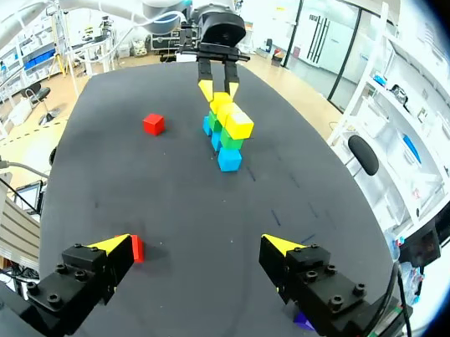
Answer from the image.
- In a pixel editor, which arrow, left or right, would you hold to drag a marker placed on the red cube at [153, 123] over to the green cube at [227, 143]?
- right
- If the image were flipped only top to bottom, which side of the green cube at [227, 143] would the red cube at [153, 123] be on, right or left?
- left
